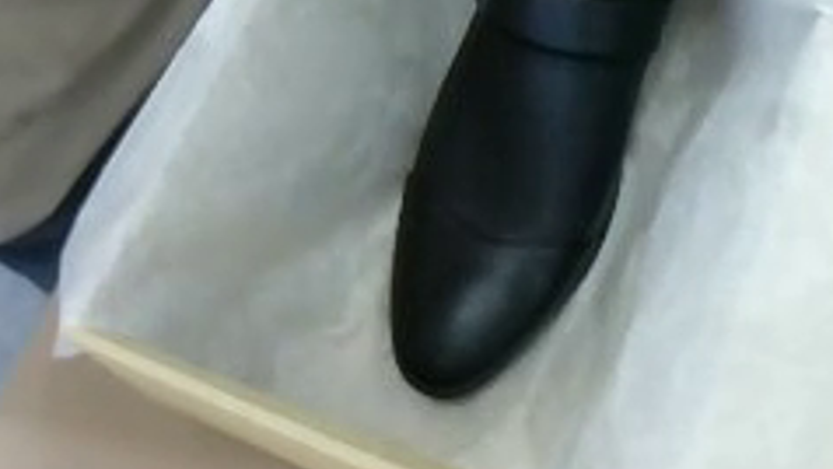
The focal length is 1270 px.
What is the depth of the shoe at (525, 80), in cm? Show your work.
True span ≈ 7.4 cm
Endpoints: (457, 57), (632, 117)
Span in the image = sqrt((632 - 457)^2 + (117 - 57)^2) = 185 px
Depth = focal length * true span / span in the image = 1270 * 7.4 / 185 = 50.8 cm
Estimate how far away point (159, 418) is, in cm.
53.8
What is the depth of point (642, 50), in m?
0.49
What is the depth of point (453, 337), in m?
0.49
